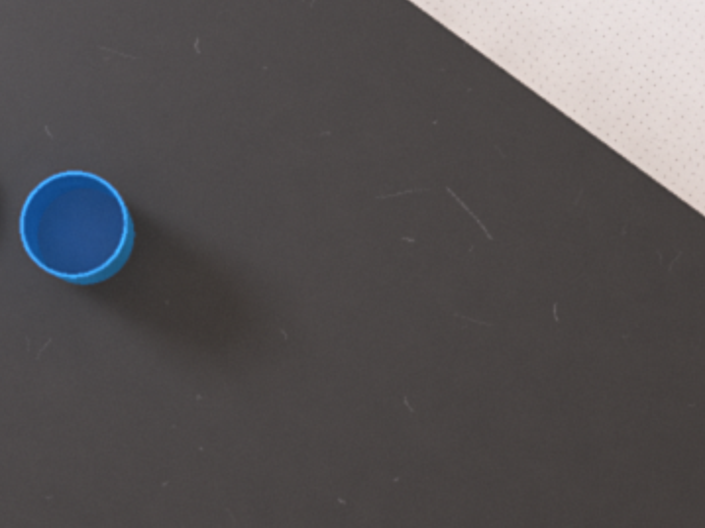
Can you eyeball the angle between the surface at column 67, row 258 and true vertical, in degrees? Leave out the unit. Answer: 90
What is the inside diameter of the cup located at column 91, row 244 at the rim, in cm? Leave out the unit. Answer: 7
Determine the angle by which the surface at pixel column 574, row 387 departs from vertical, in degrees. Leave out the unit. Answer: 90
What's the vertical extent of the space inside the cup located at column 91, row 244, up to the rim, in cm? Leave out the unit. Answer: 7
